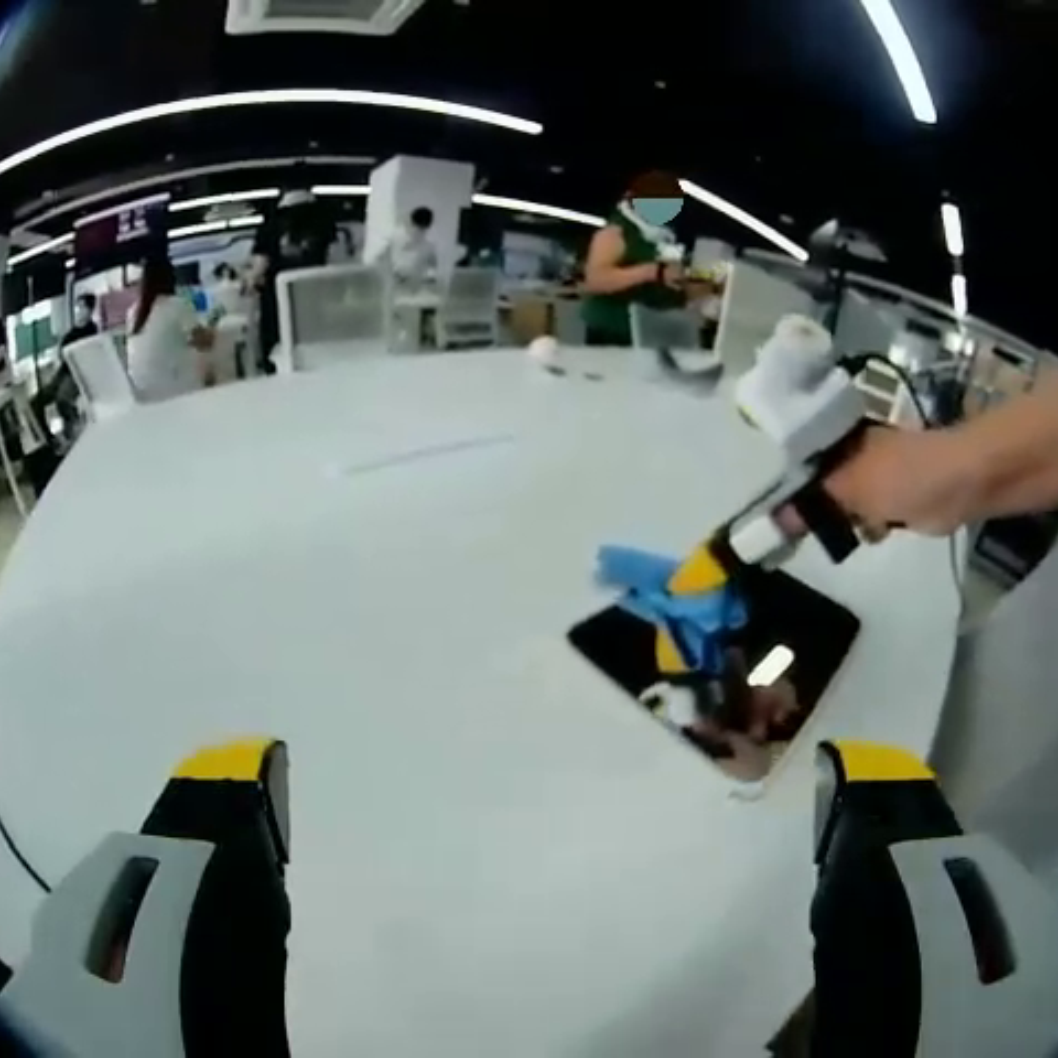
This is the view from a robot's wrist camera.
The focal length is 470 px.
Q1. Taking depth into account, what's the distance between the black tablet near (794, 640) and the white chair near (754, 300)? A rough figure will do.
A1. 129 cm

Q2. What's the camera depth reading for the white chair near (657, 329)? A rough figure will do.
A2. 164 cm

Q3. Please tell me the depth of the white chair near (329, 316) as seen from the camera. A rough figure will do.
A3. 146 cm

